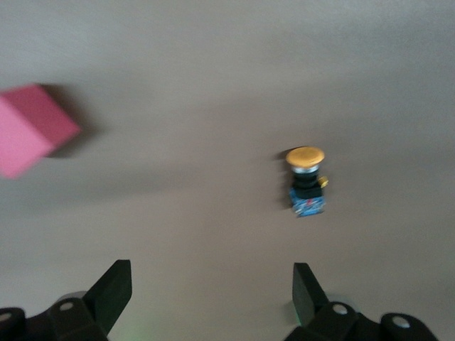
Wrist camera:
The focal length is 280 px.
What is the separation between the fingertips and the pink cube @ [35, 126]? Approximately 21 centimetres.
